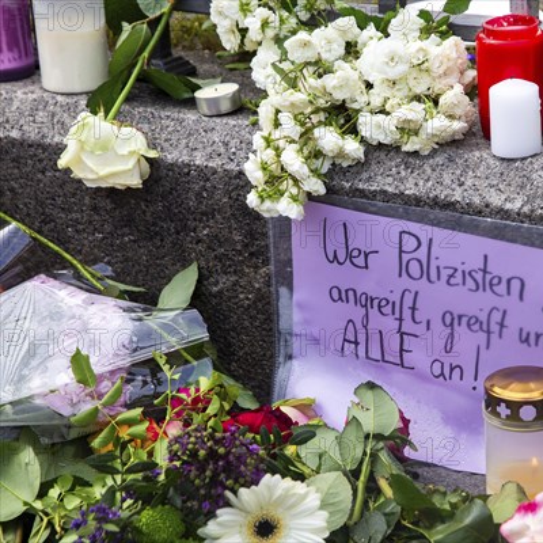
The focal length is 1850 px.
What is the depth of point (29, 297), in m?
1.870
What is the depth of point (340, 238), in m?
1.881
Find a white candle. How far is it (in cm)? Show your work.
Pixel: (515, 118)
Endpoints: (513, 79), (517, 158)
Size in the image = √((517 - 513)² + (158 - 79)²) = 79 px
True size ≈ 7.6 cm
Depth = focal length × true size / size in the image = 1850 × 7.6 / 79 = 178.0 cm
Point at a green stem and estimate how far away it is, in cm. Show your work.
Pixel: (140, 63)
Endpoints: (109, 120), (171, 3)
Size in the image = √((171 - 109)² + (120 - 3)²) = 132 px
True size ≈ 14.5 cm
Depth = focal length × true size / size in the image = 1850 × 14.5 / 132 = 203.2 cm
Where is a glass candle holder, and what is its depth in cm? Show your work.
Pixel: (524, 428)
Endpoints: (524, 365), (530, 496)
Size in the image = √((530 - 524)² + (496 - 365)²) = 131 px
True size ≈ 11.7 cm
Depth = focal length × true size / size in the image = 1850 × 11.7 / 131 = 165.2 cm
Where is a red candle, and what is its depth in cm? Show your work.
Pixel: (509, 59)
Endpoints: (488, 139), (519, 15)
Size in the image = √((519 - 488)² + (139 - 15)²) = 128 px
True size ≈ 12.3 cm
Depth = focal length × true size / size in the image = 1850 × 12.3 / 128 = 177.8 cm
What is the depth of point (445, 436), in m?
1.875
